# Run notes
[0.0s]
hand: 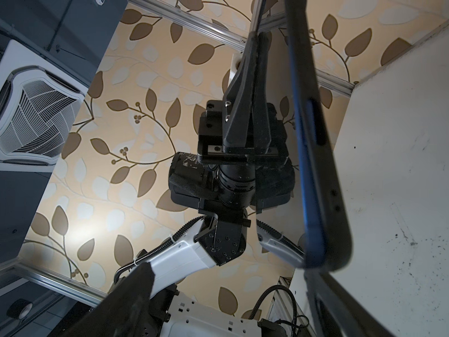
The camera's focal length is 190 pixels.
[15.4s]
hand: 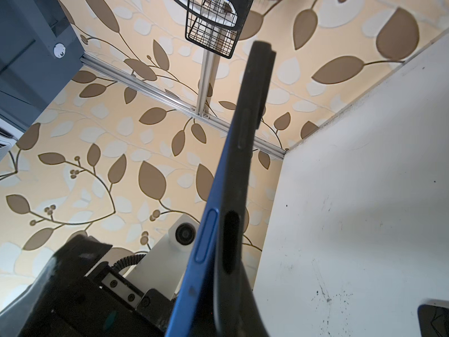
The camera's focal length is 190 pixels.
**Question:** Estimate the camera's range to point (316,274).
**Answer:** 40 cm.

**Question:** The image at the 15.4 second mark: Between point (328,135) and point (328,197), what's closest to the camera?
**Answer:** Point (328,197).

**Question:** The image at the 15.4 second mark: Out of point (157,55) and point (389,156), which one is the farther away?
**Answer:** Point (157,55).

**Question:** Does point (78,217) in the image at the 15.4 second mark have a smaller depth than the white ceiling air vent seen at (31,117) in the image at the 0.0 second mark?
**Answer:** Yes.

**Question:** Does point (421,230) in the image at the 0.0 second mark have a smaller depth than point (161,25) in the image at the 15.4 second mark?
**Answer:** Yes.

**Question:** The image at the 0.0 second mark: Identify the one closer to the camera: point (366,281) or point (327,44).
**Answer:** Point (366,281).

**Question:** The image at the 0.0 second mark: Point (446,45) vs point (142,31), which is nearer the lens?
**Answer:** Point (446,45).

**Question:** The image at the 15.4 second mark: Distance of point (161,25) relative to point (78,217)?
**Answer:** 64 cm.

